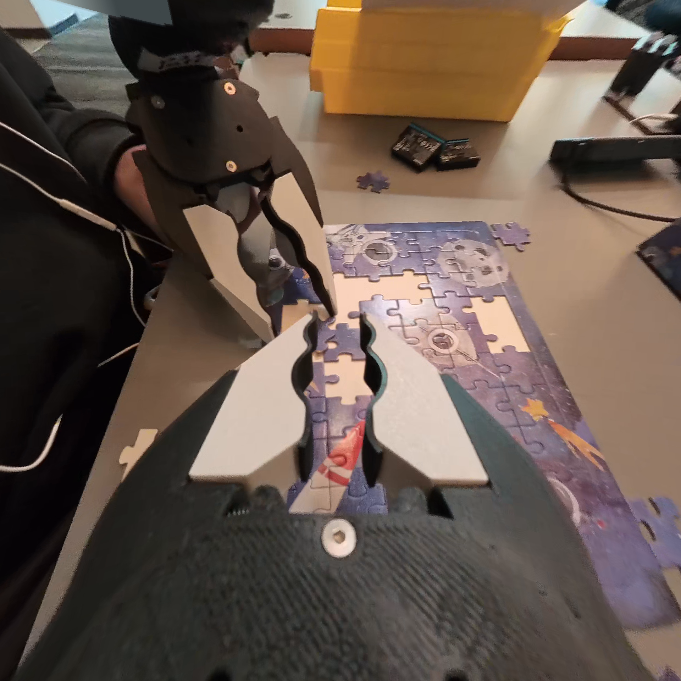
Point (x=168, y=164) and the bins at pixel (x=424, y=62) sit about 365 mm from each other.
Comparing how far point (x=510, y=31) and point (x=647, y=373) are from the camera, the farther is point (x=510, y=31).
The distance of point (x=647, y=373) from point (x=548, y=285) is about 93 mm.
Along the camera's viewing axis, the bins at pixel (x=424, y=62) is 347 mm out.
distance from point (x=395, y=328) to point (x=65, y=236) is roughly 245 mm
The nearer to the camera, of point (x=395, y=328) and point (x=428, y=43), is point (x=395, y=328).
